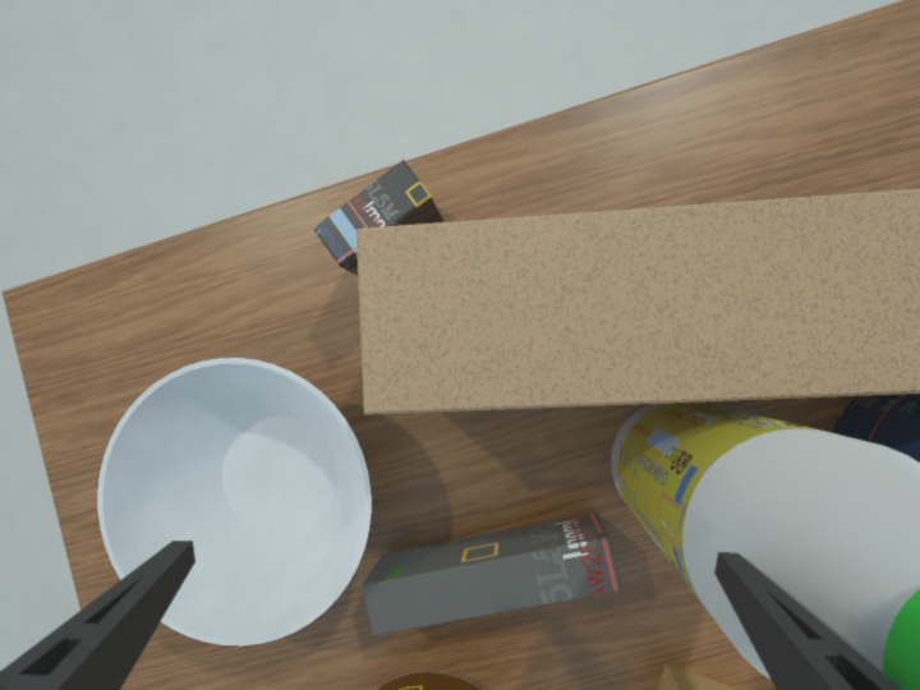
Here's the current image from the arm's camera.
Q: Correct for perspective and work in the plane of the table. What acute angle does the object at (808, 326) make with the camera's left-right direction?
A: 3 deg
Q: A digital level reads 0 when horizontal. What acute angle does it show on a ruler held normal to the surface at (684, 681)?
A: 0 deg
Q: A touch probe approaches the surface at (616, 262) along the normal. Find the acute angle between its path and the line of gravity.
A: 0 deg
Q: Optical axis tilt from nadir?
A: 6 deg
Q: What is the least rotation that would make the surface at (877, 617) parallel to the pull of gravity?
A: 22 deg
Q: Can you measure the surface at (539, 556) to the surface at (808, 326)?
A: 11.4 centimetres
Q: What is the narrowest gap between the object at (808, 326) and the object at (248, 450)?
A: 1.8 centimetres
